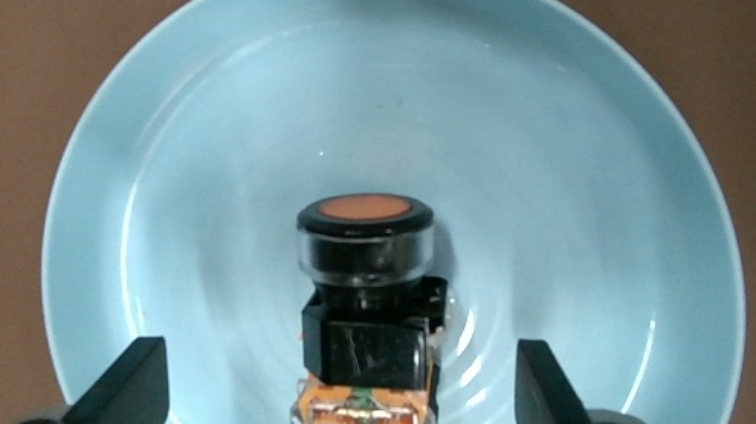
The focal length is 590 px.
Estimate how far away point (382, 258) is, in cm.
14.1
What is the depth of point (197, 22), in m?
0.158
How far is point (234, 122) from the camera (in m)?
0.170
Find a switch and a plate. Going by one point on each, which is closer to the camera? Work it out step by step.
Switch: pixel (364, 339), depth ≈ 14.4 cm
Plate: pixel (191, 110), depth ≈ 17.0 cm
Depths: 14.4 < 17.0
Answer: switch
